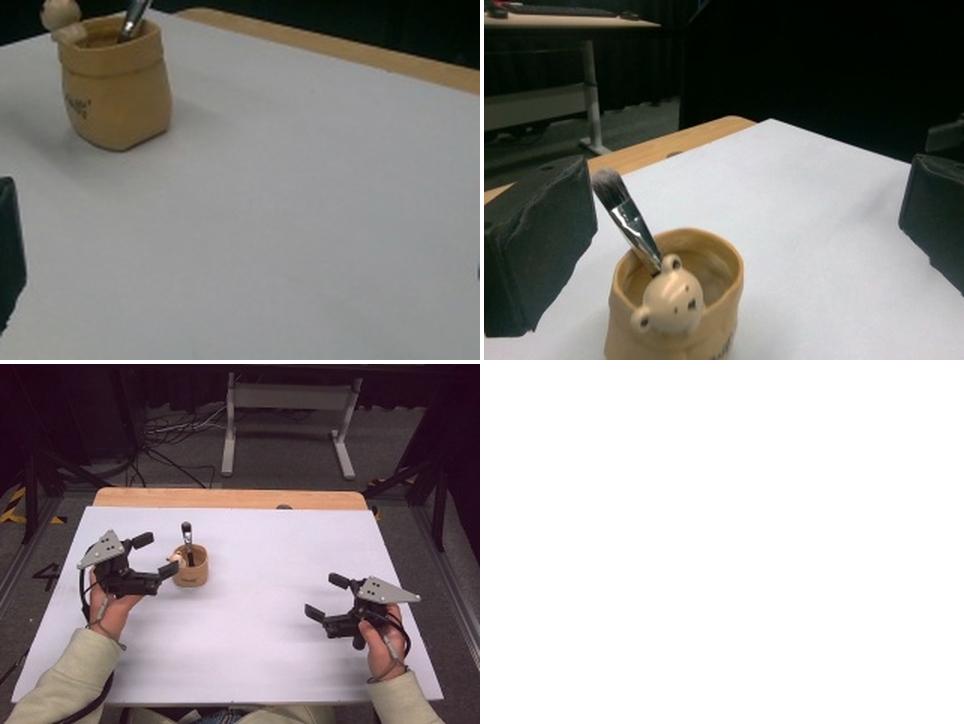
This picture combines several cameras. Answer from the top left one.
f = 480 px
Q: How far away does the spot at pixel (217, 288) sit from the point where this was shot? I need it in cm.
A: About 22.9 centimetres.
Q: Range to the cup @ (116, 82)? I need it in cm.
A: About 31.2 centimetres.
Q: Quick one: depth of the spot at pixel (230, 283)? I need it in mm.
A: About 231 millimetres.
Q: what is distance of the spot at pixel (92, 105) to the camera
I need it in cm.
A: About 32.0 centimetres.
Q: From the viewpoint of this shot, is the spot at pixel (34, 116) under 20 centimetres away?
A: No.
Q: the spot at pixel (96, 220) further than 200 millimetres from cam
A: Yes.
